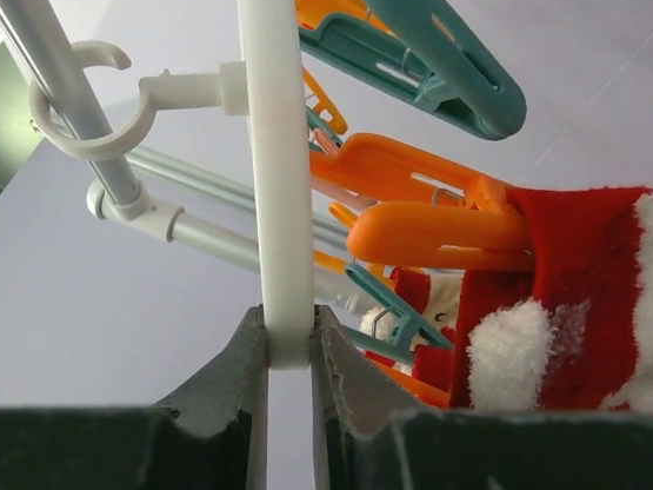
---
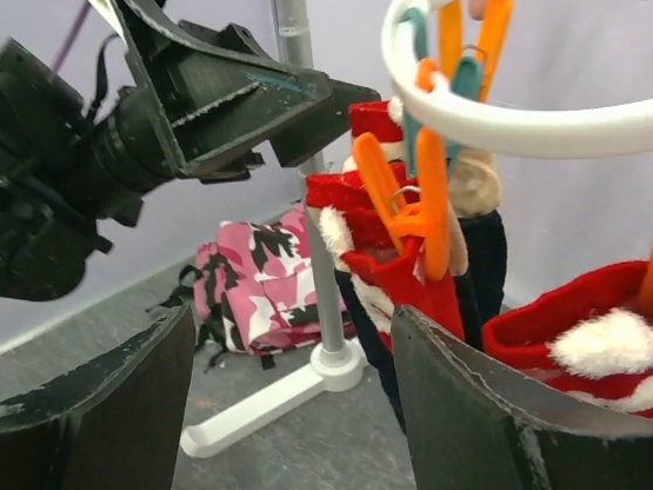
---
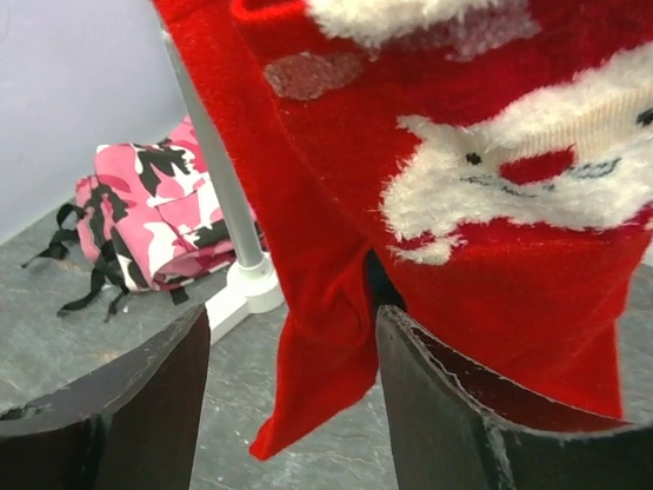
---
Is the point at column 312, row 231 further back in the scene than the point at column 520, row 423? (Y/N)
Y
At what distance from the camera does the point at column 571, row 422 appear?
about 6.7 centimetres
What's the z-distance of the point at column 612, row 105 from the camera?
about 8.7 centimetres
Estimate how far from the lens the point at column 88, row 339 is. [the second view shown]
about 67.2 centimetres
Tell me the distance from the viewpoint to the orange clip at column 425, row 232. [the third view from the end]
about 14.8 centimetres
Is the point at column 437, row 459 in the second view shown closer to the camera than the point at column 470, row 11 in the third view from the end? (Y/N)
Y
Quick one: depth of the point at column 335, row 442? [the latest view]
about 38.2 centimetres
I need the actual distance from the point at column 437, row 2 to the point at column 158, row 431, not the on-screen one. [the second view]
about 17.5 centimetres
